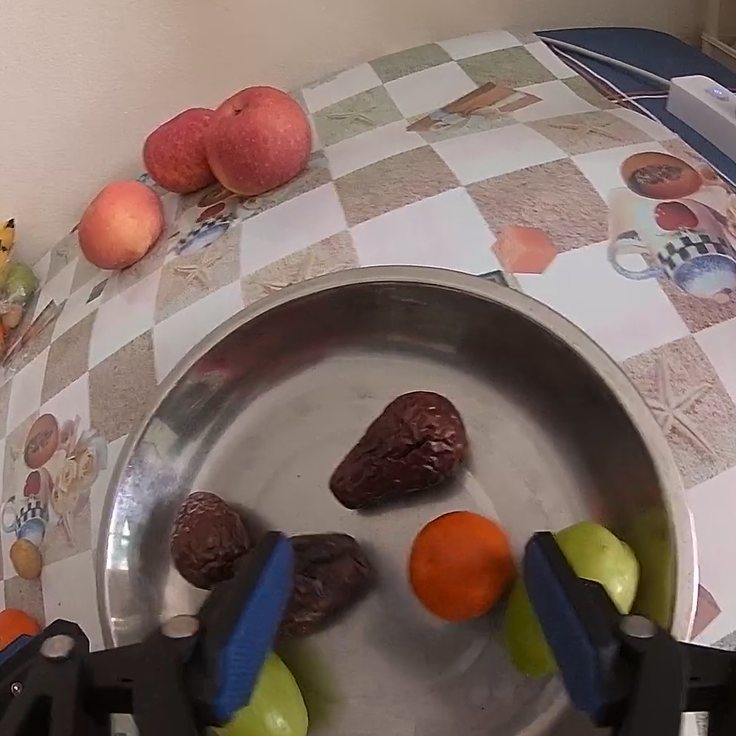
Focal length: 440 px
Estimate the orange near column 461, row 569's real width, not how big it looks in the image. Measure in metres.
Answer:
About 0.033 metres.
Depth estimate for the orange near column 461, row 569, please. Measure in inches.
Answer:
About 5.1 inches.
